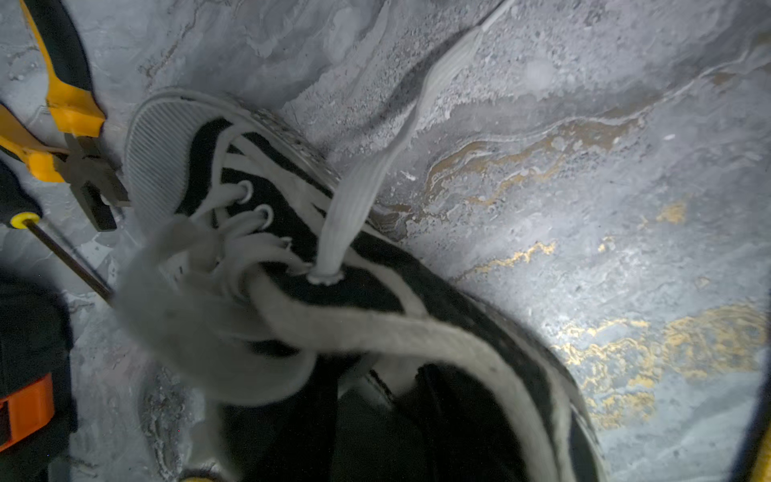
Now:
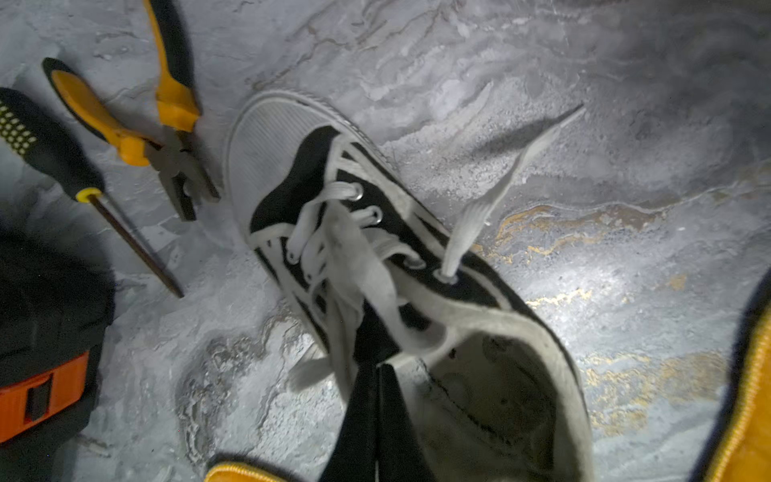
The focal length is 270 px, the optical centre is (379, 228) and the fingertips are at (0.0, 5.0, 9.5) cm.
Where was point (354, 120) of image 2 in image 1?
[246, 90]
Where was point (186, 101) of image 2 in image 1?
[83, 104]
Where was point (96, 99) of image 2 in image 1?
[19, 122]
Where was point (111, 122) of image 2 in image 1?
[26, 142]
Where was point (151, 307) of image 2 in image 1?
[102, 326]
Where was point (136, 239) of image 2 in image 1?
[76, 258]
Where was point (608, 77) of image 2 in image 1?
out of view
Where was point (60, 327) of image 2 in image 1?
[2, 355]
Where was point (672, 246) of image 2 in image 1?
[659, 164]
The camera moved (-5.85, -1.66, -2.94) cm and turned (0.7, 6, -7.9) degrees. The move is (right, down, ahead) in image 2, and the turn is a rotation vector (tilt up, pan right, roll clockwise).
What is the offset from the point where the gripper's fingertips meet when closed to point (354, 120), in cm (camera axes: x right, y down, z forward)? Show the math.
In image 1: (246, 90)
Lens distortion: small
Without the rotation = (246, 90) rotated by (-0.7, -6, 7.9) degrees = (232, 67)
Shift in x = 232 - 354 = -122 px
Pixels from centre = 232 - 379 = -147 px
Depth = (focal length * move right - pixels from centre * move ahead) / shift = (270 * (-5.85) - (-147) * (-2.94)) / (-122) = (-1579.5 - 432.18) / (-122) = -2011.68 / (-122) = 16.5 cm
Right of the camera: about -1.5 cm
Down from the camera: about -6.2 cm
From the fingertips = (right, down, depth) - fingertips = (-1.5, -6.2, 16.5) - (0.0, 5.0, 9.5) = (-1.5, -11.2, 7.0) cm
Between the fingers? no
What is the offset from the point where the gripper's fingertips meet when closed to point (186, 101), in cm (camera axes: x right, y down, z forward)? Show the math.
In image 1: (83, 104)
Lens distortion: small
Without the rotation = (83, 104) rotated by (-0.7, -6, 7.9) degrees = (39, 46)
Shift in x = 39 - 186 = -147 px
Pixels from centre = 39 - 379 = -340 px
Depth = (focal length * move right - pixels from centre * move ahead) / shift = (270 * (-5.85) - (-340) * (-2.94)) / (-147) = (-1579.5 - 999.6) / (-147) = -2579.1 / (-147) = 17.5 cm
Right of the camera: about -12.5 cm
Down from the camera: about -7.7 cm
From the fingertips = (right, down, depth) - fingertips = (-12.5, -7.7, 17.5) - (0.0, 5.0, 9.5) = (-12.5, -12.7, 8.0) cm
Between the fingers? no
